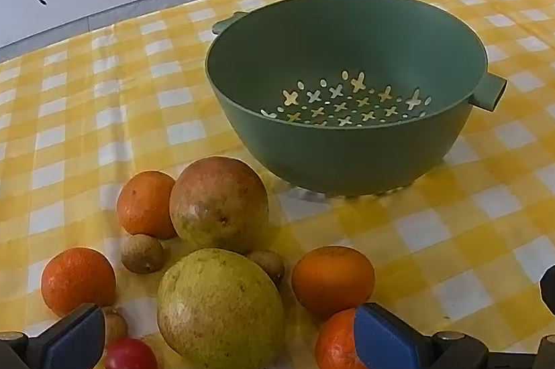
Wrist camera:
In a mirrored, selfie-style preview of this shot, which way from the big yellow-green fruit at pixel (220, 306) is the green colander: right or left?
left

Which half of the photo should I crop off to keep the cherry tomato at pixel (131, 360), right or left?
right

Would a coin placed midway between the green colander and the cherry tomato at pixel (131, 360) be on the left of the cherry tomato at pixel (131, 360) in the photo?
no

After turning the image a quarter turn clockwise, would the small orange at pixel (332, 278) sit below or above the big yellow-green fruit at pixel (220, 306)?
below

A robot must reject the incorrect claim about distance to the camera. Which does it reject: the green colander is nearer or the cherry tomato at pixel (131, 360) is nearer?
the green colander is nearer

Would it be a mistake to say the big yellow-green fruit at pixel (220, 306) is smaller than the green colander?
no

